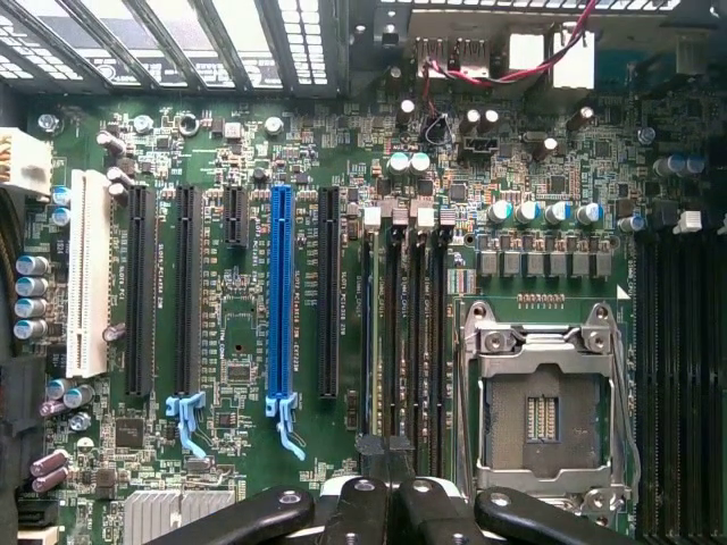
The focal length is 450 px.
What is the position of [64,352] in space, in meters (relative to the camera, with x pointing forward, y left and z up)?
(0.192, 0.129, -0.032)

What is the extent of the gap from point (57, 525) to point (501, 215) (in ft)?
0.782

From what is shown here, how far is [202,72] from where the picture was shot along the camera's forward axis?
0.184 metres

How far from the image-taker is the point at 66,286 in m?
0.197

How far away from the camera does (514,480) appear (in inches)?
7.69

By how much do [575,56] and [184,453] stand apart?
23.5 centimetres

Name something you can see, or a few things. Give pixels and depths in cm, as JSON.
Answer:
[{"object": "motherboard", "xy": [228, 455], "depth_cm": 19.8}, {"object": "CPU socket", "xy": [548, 414], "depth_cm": 20.1}]

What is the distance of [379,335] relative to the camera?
0.200 meters

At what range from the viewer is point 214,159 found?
7.94 inches

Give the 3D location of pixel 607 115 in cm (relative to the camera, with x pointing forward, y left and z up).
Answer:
(20.7, -11.4, 7.6)

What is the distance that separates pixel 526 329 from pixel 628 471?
0.080 meters

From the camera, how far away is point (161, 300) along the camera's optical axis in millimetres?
199

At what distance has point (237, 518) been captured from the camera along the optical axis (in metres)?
0.080

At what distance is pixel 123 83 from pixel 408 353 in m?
0.173

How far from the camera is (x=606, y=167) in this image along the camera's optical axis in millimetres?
207
